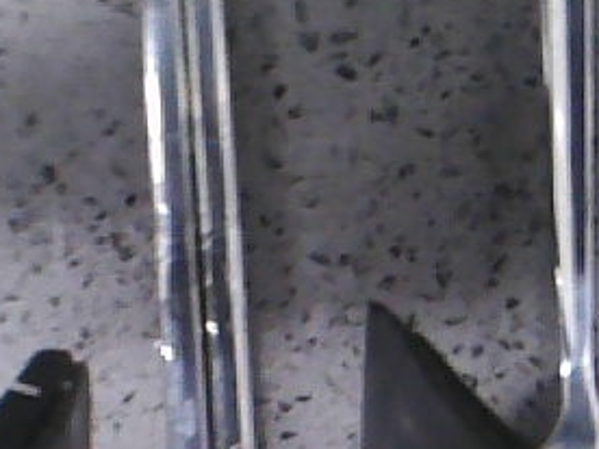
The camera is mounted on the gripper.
- Tell me how far into the scene the point at <283, 426> sits, measured from the camera. Roughly is fine.
- 0.17 meters
- Straight-line distance, the silver spoon at pixel <571, 116> to the point at <385, 198>? Roughly is fine.
- 0.03 meters
- Not the pixel distance, the real one: how far is the point at <409, 213> from the point at <218, 298>? Roughly is fine.
- 0.03 meters
- please estimate depth for the silver spoon at pixel <571, 116>
Roughly is fine.
- 0.16 meters
- Camera-to-point at <409, 213> range? Roughly is fine.
- 0.16 meters
- how far away is the point at <283, 426> from the point at <493, 142>
Roughly is fine.
- 0.05 meters
- How far back from the lens is the point at <493, 142>? Roughly is fine.
- 0.16 meters
